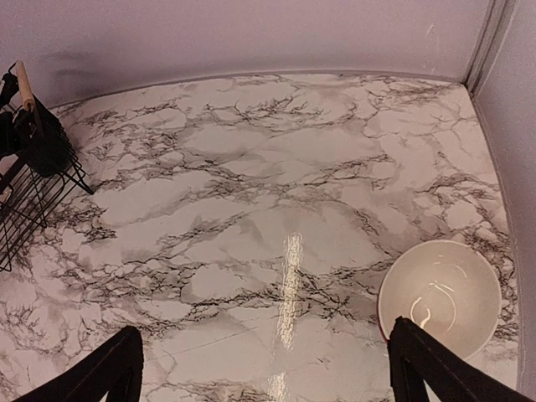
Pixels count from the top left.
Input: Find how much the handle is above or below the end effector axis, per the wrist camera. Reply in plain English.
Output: The TCP, moving up or down in the tool frame to center on the handle, needs to go 7.9 centimeters up.
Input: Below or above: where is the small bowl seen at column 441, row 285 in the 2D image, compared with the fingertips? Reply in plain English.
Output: In the 2D image, the small bowl seen at column 441, row 285 is above the fingertips.
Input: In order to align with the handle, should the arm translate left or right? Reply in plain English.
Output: The handle lies to the gripper's left.
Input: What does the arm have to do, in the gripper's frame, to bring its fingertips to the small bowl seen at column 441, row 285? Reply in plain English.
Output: In the end effector's own frame, reaching the small bowl seen at column 441, row 285 takes a move of 18.2 centimeters right, 9.8 centimeters down and 11.9 centimeters forward.
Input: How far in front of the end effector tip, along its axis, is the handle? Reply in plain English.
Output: The gripper's remaining advance to be level with the handle is 24.3 centimeters.
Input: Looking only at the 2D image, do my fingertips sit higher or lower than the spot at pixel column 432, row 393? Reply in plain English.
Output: In the 2D image, the fingertips appear higher than the spot at pixel column 432, row 393.
